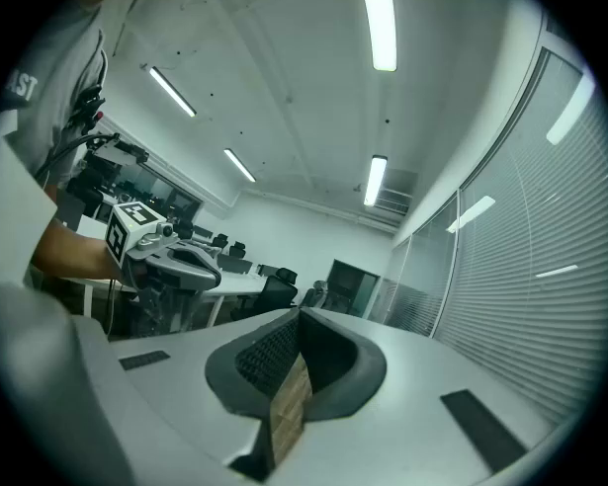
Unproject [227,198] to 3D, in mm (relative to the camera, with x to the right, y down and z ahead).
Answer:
(-2896, -1693, 5142)

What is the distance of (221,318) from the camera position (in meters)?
2.471

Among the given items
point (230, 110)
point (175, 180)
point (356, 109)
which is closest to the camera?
point (356, 109)

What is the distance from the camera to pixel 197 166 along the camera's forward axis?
12.572ft

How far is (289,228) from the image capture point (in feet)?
14.501

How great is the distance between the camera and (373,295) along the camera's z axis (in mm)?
3441

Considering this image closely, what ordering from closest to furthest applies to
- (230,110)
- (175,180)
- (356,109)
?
(356,109) → (230,110) → (175,180)

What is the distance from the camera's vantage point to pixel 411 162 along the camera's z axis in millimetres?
2198

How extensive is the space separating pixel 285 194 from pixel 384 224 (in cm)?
293.3

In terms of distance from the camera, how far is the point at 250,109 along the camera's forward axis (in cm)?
216.7

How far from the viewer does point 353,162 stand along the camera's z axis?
2786 mm

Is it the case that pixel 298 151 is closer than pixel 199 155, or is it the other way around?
pixel 298 151

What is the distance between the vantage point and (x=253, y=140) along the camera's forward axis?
300.8 cm

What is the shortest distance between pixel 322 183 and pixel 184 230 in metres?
3.713

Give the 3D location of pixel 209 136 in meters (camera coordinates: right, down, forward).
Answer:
(-2.638, -2.927, 3.140)

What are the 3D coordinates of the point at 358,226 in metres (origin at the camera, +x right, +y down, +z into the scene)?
(1.450, -0.428, 3.827)

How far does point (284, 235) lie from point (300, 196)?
125.6 centimetres

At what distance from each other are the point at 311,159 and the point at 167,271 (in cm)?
359.1

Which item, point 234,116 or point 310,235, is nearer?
point 234,116

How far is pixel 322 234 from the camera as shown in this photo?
4.065 meters

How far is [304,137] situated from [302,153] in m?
0.405

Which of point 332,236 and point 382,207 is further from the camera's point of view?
point 332,236

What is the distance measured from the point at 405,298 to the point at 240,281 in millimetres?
2265
